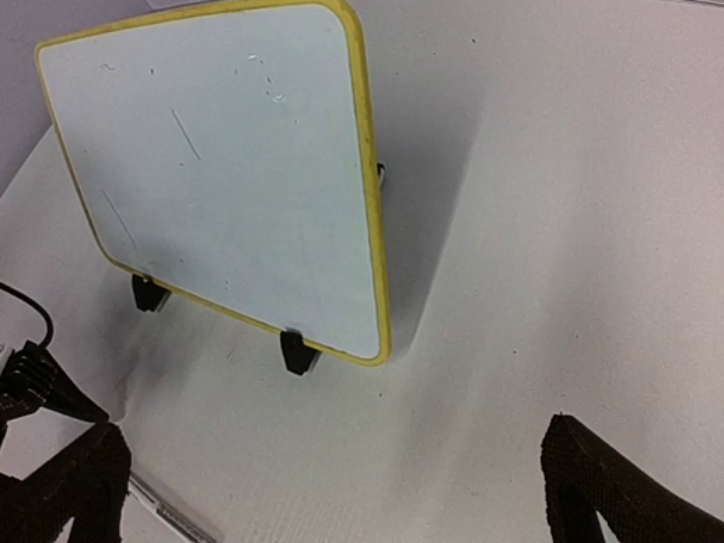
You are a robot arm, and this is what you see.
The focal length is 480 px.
### you're the gripper. is the marker at (x=144, y=490) less than 20 cm from your fingertips?
(1) No
(2) Yes
(1) No

### The whiteboard at (x=213, y=122) — depth?
(1) 25.0 cm
(2) 13.4 cm
(1) 25.0 cm

### Work out whether, in its camera frame, the gripper shifts up or down to point straight at the whiteboard at (x=213, y=122).
(1) down
(2) up
(2) up

